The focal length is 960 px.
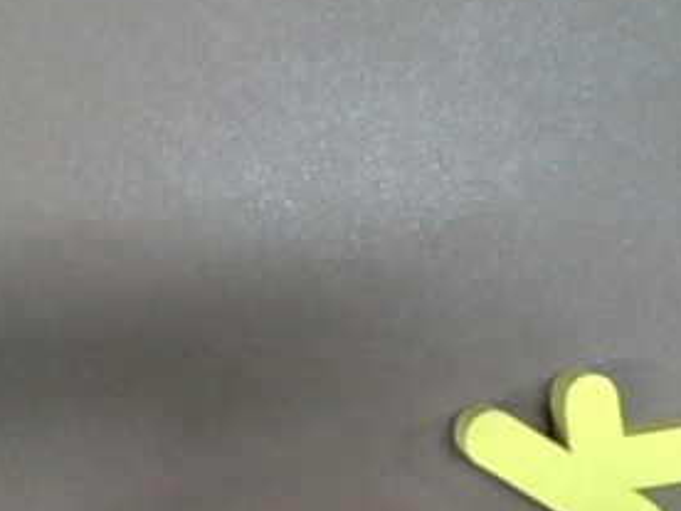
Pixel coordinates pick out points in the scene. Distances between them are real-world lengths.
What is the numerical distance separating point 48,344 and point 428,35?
0.240 feet

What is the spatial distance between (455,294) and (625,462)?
0.115ft

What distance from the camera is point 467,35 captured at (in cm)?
14.7

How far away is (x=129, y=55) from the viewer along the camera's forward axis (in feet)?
0.465

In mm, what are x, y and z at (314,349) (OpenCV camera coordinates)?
(-4, 14, 145)

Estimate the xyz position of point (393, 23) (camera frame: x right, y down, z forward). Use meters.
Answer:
(0.007, -0.034, 0.146)

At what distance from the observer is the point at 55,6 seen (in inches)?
5.53

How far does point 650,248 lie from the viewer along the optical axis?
5.94 inches

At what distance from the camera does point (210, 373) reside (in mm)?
143

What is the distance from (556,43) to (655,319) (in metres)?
0.044

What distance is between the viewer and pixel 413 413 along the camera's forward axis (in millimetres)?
147

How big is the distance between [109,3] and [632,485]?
105 millimetres

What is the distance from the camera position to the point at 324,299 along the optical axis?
0.476 feet

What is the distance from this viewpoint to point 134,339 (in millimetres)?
142

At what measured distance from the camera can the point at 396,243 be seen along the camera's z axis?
5.76 inches

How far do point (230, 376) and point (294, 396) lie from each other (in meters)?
0.010

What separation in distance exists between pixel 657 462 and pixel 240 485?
2.44 inches

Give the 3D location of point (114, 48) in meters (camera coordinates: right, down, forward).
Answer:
(-0.034, -0.031, 0.141)
